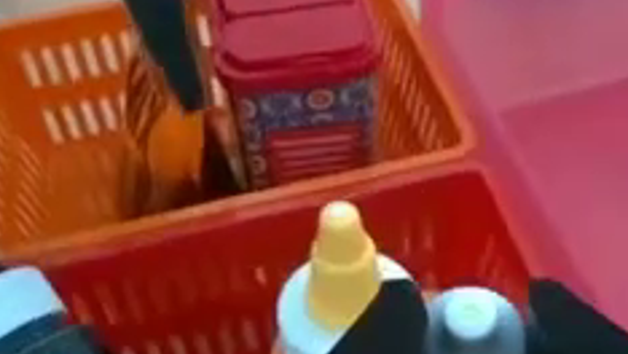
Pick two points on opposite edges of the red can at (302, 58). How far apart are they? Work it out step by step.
Real size ~ 4.4 cm
Edge pixels: (219, 75), (377, 44)
Size in pixels = sqrt((377 - 219)**2 + (75 - 44)**2) = 161 px
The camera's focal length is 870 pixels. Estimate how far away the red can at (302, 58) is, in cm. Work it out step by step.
Depth = focal length * real size / size in pixels = 870 * 4.4 / 161 = 23.8 cm
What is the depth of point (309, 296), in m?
0.15
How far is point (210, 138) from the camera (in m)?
0.25
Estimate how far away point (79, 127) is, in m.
0.32
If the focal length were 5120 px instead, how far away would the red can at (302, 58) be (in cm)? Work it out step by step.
Depth = focal length * real size / size in pixels = 5120 * 4.4 / 161 = 139.9 cm
